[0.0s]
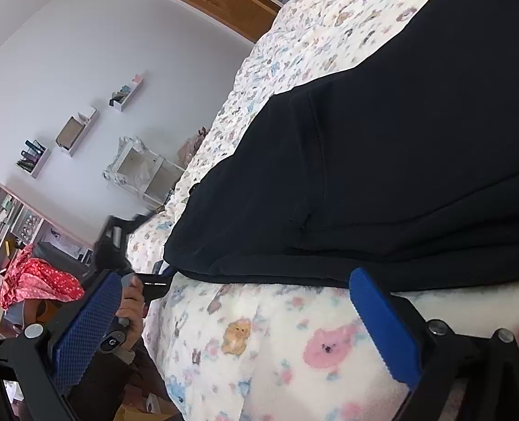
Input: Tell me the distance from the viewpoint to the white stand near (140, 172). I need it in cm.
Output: ~214.8 cm
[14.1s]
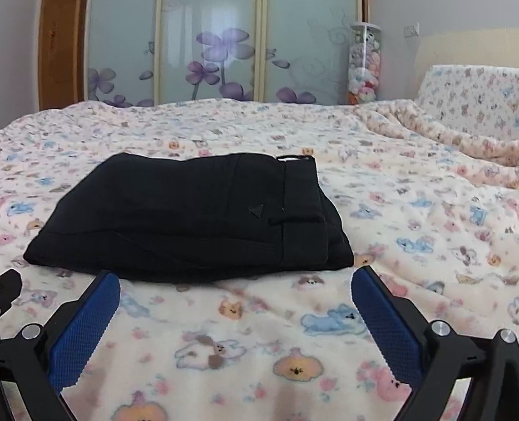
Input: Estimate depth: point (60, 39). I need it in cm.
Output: ~211.9 cm
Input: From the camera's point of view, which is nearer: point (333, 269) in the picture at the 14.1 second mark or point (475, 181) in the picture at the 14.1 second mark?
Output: point (333, 269) in the picture at the 14.1 second mark
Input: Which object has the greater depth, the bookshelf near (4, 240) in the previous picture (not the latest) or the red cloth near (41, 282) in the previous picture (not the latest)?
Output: the bookshelf
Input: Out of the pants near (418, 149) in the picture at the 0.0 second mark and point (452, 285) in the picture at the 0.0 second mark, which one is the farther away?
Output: the pants near (418, 149) in the picture at the 0.0 second mark
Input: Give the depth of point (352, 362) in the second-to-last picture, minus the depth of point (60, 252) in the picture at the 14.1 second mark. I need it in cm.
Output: -12.0 cm
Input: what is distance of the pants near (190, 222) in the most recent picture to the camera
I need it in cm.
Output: ~25.5 cm
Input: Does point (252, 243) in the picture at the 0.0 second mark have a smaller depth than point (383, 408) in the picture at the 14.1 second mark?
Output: no
